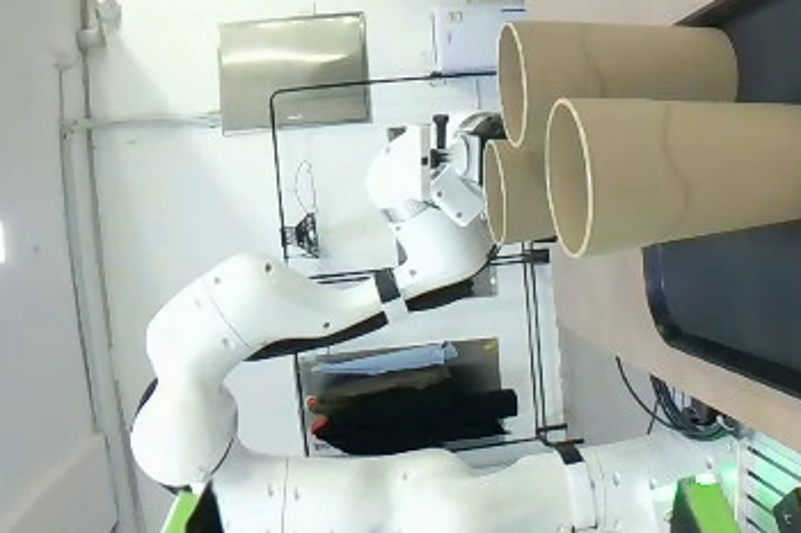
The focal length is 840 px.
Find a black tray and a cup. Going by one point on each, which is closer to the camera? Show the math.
Black tray: at (770, 305), depth: about 53.6 cm
Cup: at (641, 170), depth: about 40.4 cm
Compare the depths: 40.4 < 53.6
Answer: cup
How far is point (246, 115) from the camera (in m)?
4.521
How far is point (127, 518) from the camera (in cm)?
453.9
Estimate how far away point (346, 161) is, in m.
4.538
